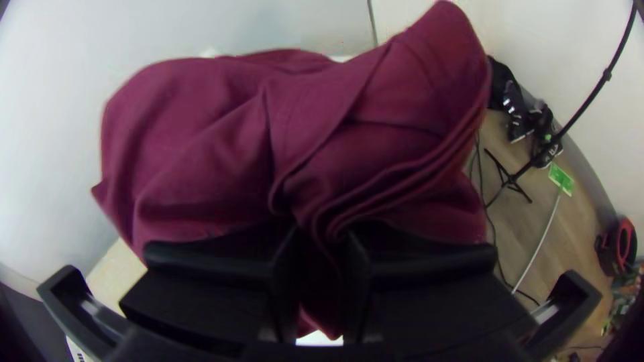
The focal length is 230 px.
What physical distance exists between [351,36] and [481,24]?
82.8cm

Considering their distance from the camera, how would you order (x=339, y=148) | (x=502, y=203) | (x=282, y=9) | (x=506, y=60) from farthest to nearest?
1. (x=506, y=60)
2. (x=502, y=203)
3. (x=282, y=9)
4. (x=339, y=148)

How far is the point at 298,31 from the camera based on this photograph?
1.368 feet

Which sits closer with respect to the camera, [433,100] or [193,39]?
[433,100]

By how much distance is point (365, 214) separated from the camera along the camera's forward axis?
0.079 m

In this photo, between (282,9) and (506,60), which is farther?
(506,60)

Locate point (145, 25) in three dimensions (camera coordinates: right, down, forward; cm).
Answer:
(-28.3, -20.4, 24.1)

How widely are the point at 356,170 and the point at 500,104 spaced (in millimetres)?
1504

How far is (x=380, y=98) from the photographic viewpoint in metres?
0.088

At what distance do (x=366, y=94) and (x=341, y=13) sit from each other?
438mm

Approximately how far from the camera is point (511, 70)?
3.309 ft

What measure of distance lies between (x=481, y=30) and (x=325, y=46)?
925 millimetres

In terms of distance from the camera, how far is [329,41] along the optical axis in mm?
469

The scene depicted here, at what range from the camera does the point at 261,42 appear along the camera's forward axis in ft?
1.294

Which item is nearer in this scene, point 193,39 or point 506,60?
point 193,39

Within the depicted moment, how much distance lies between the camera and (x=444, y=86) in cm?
8.5

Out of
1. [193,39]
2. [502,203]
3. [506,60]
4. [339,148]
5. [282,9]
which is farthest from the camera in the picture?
[506,60]

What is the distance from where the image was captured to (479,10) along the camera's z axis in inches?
27.06

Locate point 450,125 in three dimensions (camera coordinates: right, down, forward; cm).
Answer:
(5.4, -1.2, 8.6)

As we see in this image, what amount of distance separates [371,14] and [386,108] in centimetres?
49.7

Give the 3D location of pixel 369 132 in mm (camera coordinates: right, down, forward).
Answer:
(18, -8, 86)

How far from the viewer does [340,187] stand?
82mm

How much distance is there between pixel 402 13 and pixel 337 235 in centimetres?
61.1
